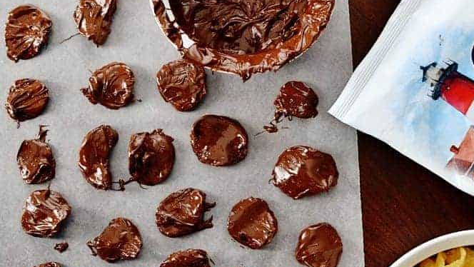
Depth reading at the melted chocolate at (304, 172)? Roughly 86.7 cm
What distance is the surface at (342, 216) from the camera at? Roughly 87.9 cm
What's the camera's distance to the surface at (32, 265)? Roughly 87.3 cm
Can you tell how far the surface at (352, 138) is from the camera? Roughly 88.0 cm
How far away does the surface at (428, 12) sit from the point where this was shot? Roughly 86.1 cm
